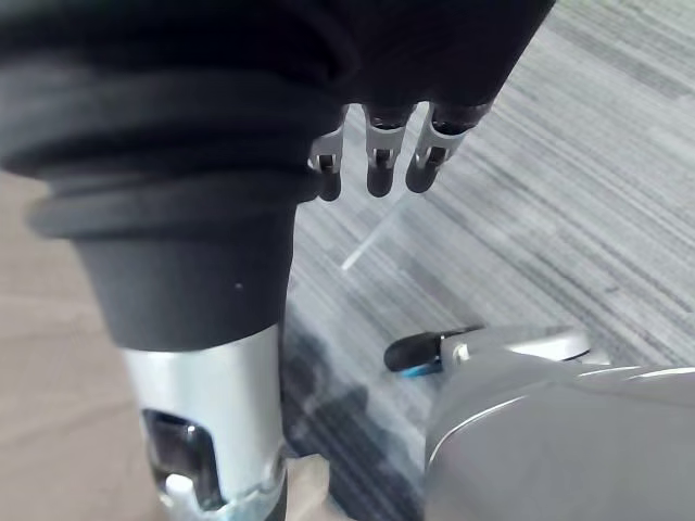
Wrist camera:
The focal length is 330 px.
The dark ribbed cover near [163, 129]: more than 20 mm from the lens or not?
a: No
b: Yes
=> b
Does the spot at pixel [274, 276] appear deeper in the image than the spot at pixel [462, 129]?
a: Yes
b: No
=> b
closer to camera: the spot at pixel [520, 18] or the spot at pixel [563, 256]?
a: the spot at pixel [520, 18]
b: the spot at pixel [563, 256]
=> a
